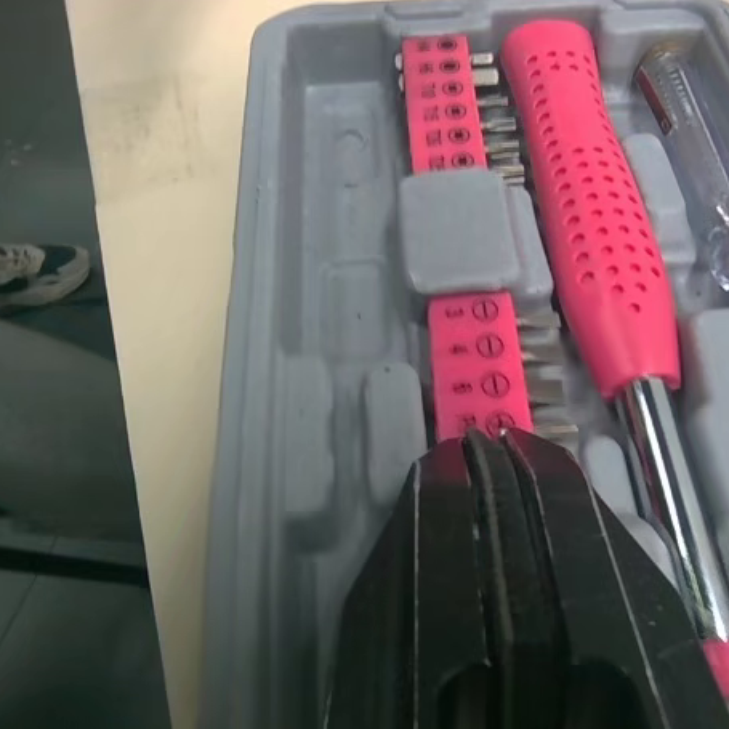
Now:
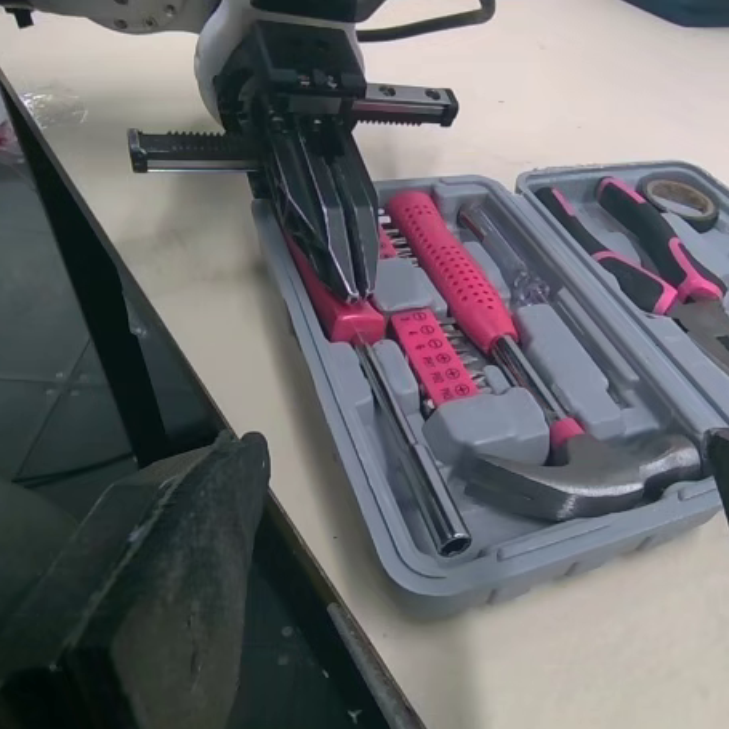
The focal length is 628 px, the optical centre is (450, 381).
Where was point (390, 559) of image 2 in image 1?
out of view
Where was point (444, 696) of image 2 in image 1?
out of view
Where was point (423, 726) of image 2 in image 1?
out of view
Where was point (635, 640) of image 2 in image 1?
out of view
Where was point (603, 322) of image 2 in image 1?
out of view
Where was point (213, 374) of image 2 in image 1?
[117, 363]
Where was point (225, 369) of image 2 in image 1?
[138, 356]
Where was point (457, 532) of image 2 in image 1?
out of view
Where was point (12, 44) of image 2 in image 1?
out of view
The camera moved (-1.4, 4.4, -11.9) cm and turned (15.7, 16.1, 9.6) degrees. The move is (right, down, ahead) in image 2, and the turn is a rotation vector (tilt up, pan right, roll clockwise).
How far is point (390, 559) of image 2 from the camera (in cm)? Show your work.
Same point in image 1: out of view, so can't triangulate
Depth by eye ≈ 16.1 cm
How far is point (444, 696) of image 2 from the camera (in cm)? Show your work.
Same point in image 1: out of view, so can't triangulate
Depth by eye ≈ 15.6 cm
